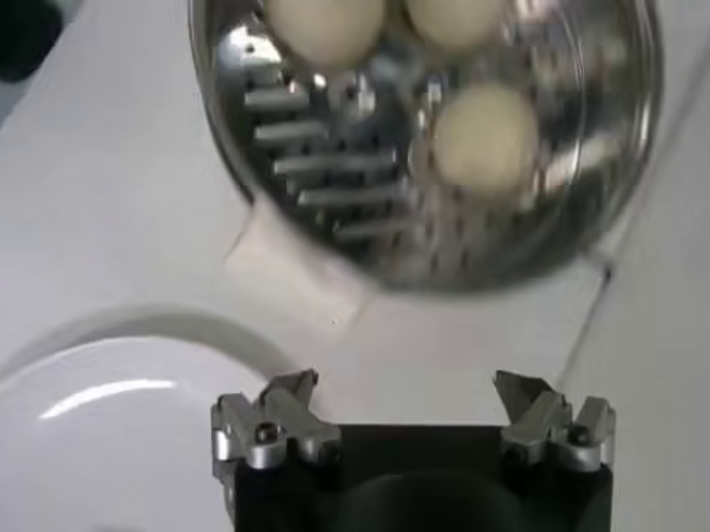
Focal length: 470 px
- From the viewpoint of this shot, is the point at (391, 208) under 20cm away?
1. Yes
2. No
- 2. No
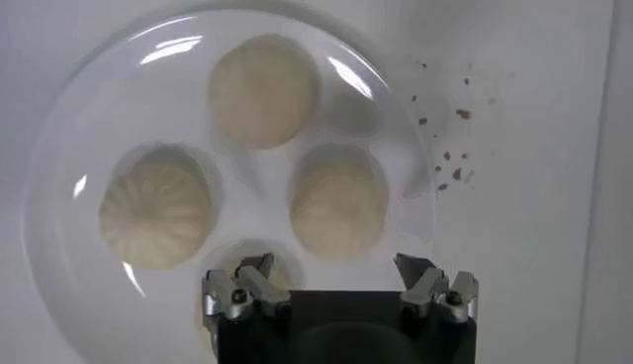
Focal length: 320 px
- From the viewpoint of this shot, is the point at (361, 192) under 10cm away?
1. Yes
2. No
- 2. No
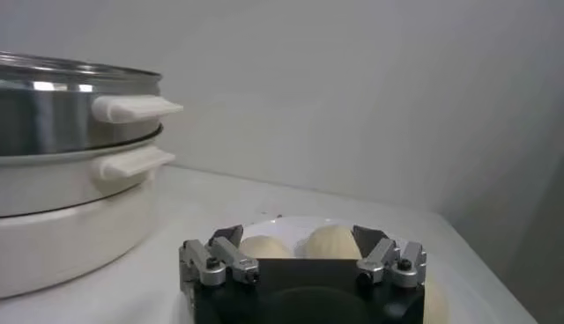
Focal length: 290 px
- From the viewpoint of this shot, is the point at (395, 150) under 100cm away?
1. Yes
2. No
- 1. Yes
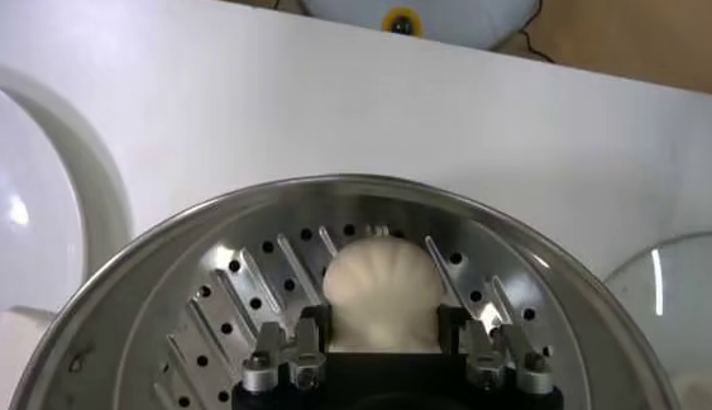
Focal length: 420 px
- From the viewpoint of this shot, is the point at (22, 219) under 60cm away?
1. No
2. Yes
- 2. Yes
